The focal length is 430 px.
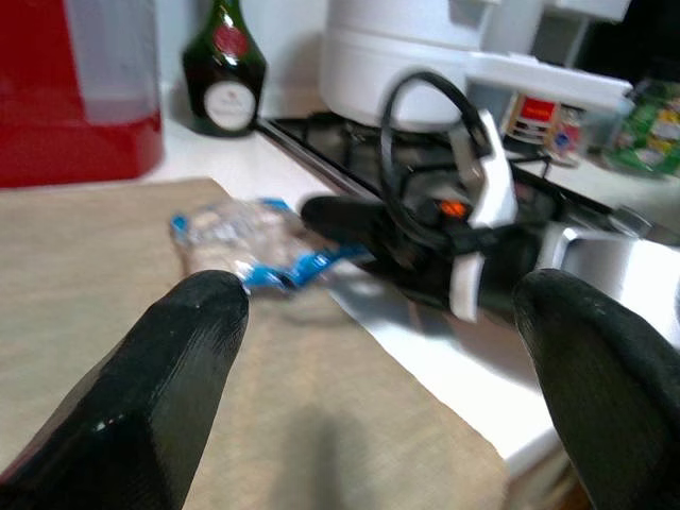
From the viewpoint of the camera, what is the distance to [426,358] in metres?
0.23

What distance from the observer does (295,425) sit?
0.19m

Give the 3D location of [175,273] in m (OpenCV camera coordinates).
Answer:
(-0.105, 0.010, 0.271)

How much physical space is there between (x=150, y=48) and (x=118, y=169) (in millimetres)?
106

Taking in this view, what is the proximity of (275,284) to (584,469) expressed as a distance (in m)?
0.21

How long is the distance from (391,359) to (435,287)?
0.166ft

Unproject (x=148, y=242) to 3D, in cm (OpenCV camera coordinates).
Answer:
(-13.5, -1.0, 29.9)

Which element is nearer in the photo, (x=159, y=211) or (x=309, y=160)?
(x=159, y=211)

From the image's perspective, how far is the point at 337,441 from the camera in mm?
184

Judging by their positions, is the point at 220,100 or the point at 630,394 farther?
the point at 220,100

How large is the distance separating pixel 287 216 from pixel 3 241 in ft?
0.61

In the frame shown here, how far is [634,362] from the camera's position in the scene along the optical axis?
0.07m

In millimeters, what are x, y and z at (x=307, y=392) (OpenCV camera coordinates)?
(-17, 63, 203)

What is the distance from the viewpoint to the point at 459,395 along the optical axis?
21.5cm

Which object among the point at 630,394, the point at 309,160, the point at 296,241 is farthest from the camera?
the point at 309,160

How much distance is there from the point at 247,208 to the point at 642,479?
302 millimetres

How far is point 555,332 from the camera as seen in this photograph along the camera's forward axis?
0.275 feet

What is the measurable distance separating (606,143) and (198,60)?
23.84 inches

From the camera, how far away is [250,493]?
160mm

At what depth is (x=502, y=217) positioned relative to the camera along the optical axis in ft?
0.77

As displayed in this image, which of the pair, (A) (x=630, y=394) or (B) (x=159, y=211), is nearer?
(A) (x=630, y=394)

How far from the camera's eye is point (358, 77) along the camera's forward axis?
19.18 inches

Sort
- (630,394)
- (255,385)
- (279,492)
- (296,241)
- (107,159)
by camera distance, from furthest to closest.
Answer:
(107,159), (296,241), (255,385), (279,492), (630,394)
